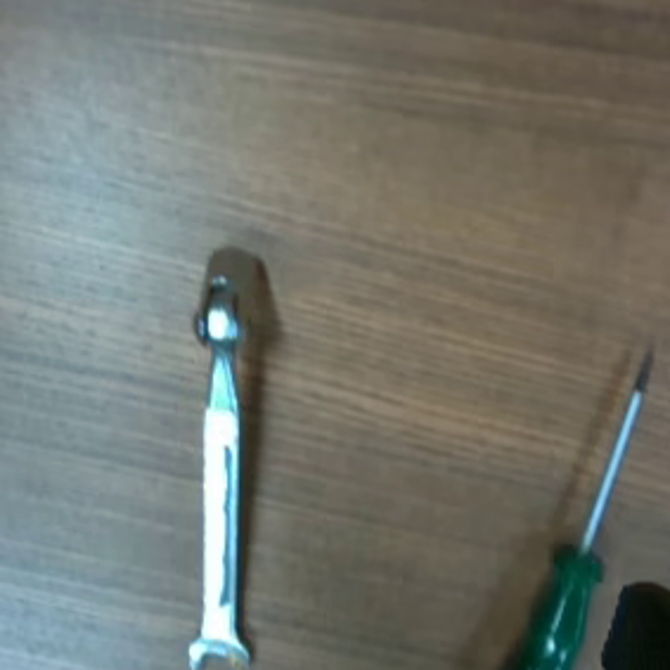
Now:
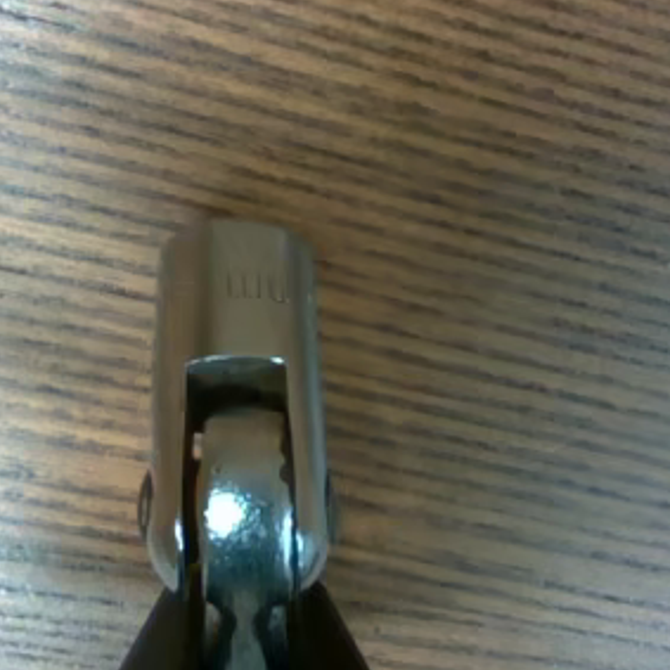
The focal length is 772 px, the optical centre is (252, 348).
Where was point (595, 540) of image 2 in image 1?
[375, 390]
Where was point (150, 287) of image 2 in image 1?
[200, 279]
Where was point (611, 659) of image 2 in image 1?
[390, 450]
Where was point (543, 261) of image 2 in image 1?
[342, 273]
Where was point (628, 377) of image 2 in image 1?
[380, 319]
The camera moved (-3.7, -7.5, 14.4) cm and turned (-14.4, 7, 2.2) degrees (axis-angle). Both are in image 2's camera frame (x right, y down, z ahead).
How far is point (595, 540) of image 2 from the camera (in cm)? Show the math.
Same point in image 1: (375, 390)
Lens distortion: small
With the camera's turn undone = (375, 390) rotated by (14.4, -7, -2.2) degrees = (278, 191)
Parallax in y = 191 - 540 = -349 px
Pixels from centre = 191 - 348 = -157 px
Depth = (focal length · move down - pixels from centre · move ahead) / parallax = (772 · (-7.5) - (-157) · 14.4) / (-349) = (-5790 - (-2260.8)) / (-349) = -3529.2 / (-349) = 10.1 cm
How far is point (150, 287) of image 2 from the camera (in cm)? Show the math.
Same point in image 1: (200, 279)
Lens distortion: small
With the camera's turn undone = (200, 279) rotated by (14.4, -7, -2.2) degrees = (91, 76)
Parallax in y = 76 - 287 = -211 px
Pixels from centre = 76 - 348 = -272 px
Depth = (focal length · move down - pixels from centre · move ahead) / parallax = (772 · (-7.5) - (-272) · 14.4) / (-211) = (-5790 - (-3916.8)) / (-211) = -1873.2 / (-211) = 8.9 cm
